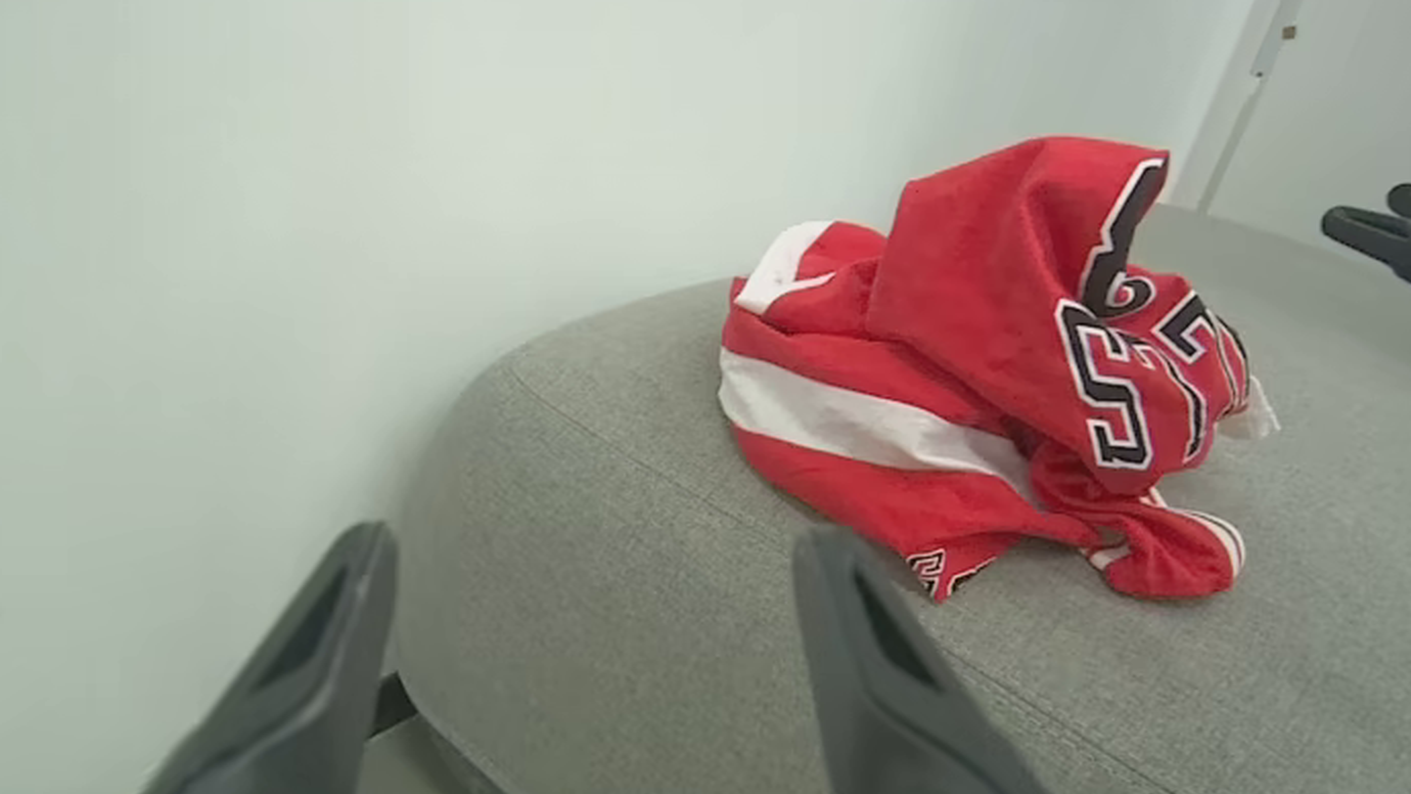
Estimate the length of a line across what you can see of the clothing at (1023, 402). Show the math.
Physical size ≈ 18.6 cm
Edges: (787, 492), (1227, 325)
Apparent size = √((1227 − 787)² + (492 − 325)²) = 471 px
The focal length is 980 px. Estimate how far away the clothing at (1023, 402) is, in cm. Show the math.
Depth = focal length × physical size / apparent size = 980 × 18.6 / 471 = 38.7 cm
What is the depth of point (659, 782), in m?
0.467
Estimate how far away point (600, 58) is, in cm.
56.7
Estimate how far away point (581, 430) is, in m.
0.480
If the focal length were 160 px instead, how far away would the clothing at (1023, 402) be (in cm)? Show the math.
Depth = focal length × physical size / apparent size = 160 × 18.6 / 471 = 6.3 cm
